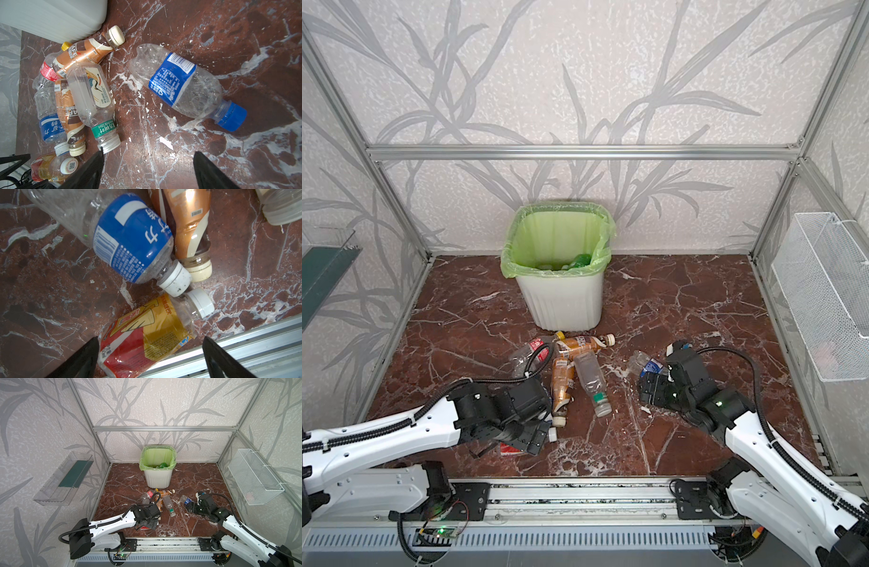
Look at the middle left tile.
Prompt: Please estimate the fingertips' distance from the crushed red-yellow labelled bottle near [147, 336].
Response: around 0.8 centimeters

